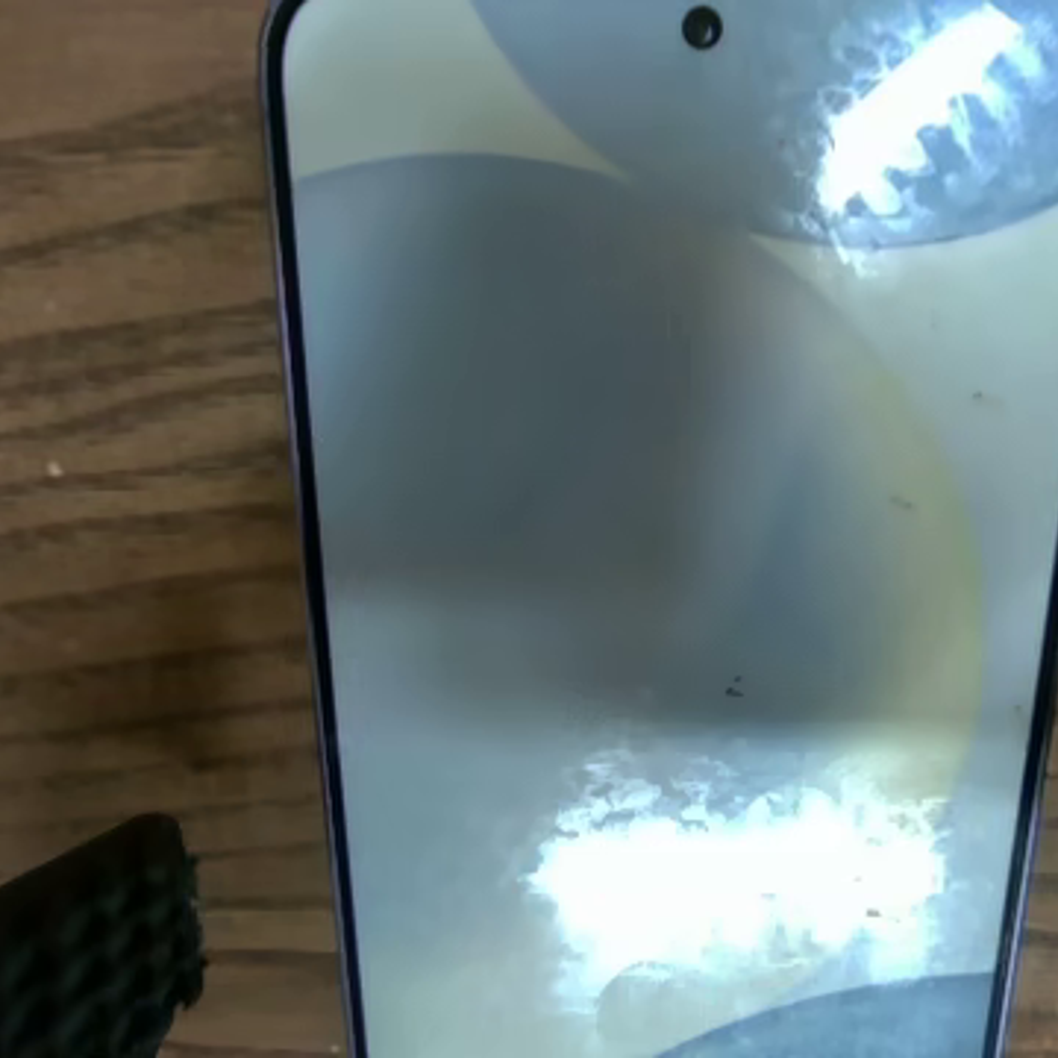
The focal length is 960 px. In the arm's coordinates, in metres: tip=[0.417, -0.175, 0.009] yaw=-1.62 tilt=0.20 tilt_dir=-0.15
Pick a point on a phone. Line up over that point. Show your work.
Phone: pixel (700, 245)
Where the gripper would land: (645, 836)
Gap right in the picture ~ 0.004 m
Gap up in the picture ~ 0.059 m
Picture right, in the arm's axes = (cos(yaw), sin(yaw)) = (cos(-1.62), sin(-1.62)) = (-0.049, -0.999)
Picture up, in the arm's axes = (-sin(yaw), cos(yaw)) = (0.999, -0.049)
Move = gap right * picture right + gap up * picture up = 0.004 * (-0.049, -0.999) + 0.059 * (0.999, -0.049) = (0.059, -0.007) m
Goal = tip + move = (0.417, -0.175) + (0.059, -0.007) = (0.476, -0.182) m
Length of the move = sqrt(0.059**2 + (-0.007)**2) = 0.059 m
Lined up before the move (within 0.02 m)? 0.059 >= 0.02, so no
